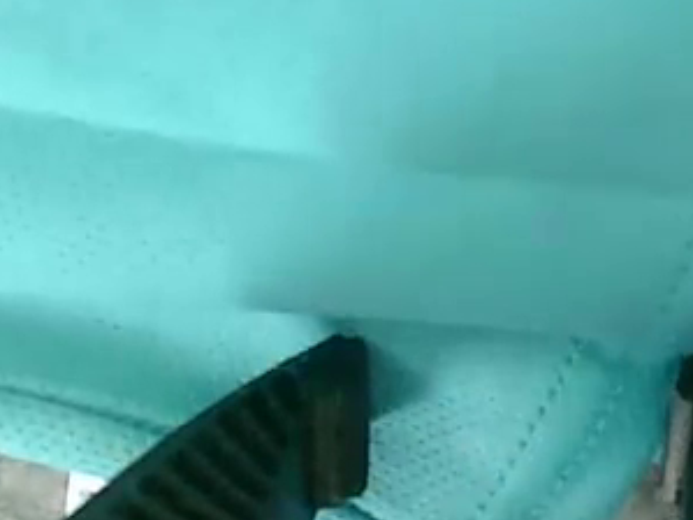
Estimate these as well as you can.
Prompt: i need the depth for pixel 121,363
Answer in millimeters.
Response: Pixel 121,363 appears at a camera distance of 126 millimeters.

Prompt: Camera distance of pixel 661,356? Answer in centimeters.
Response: Relative to the camera, pixel 661,356 sits at a depth of 11.5 centimeters.

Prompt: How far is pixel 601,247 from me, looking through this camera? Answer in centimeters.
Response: The estimated depth of pixel 601,247 from the camera is 10.7 centimeters.

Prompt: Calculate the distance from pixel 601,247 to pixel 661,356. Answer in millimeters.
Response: A string stretched from pixel 601,247 to pixel 661,356 would measure 17 millimeters.

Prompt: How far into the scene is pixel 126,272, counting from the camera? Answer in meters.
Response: The estimated depth of pixel 126,272 from the camera is 0.120 meters.

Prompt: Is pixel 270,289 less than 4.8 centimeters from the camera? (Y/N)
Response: N

